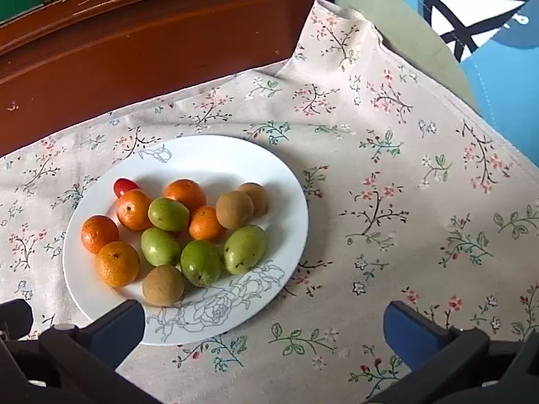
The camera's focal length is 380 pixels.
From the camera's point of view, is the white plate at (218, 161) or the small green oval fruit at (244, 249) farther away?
the white plate
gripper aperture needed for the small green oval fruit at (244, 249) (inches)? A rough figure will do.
1 in
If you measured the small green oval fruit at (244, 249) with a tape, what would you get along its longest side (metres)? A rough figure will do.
0.04 m
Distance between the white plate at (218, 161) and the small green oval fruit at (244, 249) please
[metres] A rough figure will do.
0.11 m
